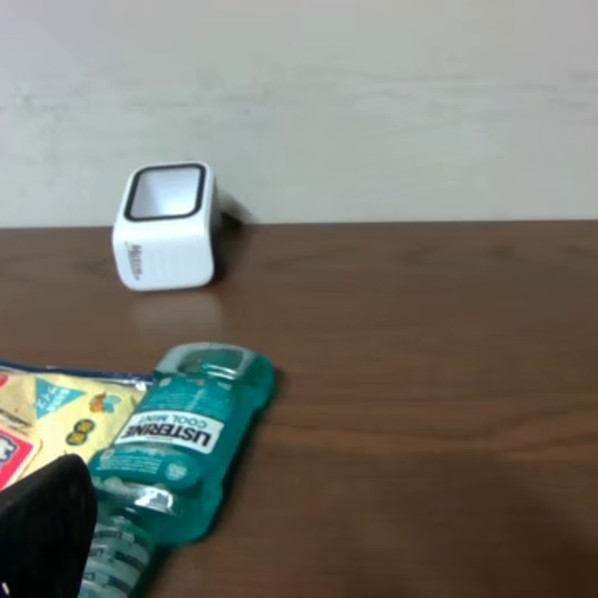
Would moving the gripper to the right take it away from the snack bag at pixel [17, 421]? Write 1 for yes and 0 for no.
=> 1
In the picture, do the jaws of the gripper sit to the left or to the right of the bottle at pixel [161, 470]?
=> right
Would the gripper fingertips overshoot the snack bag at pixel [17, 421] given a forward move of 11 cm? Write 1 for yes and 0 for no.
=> 0
